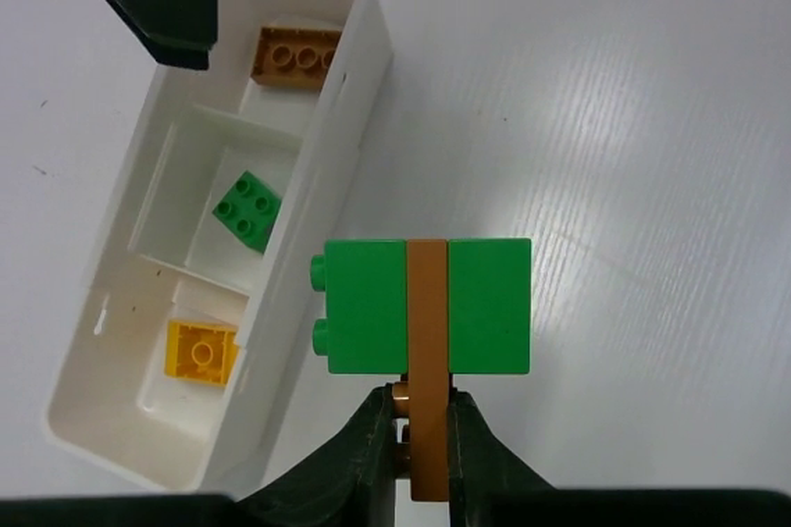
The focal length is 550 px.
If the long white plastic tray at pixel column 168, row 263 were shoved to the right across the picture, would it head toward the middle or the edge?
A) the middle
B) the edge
A
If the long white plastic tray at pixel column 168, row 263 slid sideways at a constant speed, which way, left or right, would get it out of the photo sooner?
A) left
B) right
A
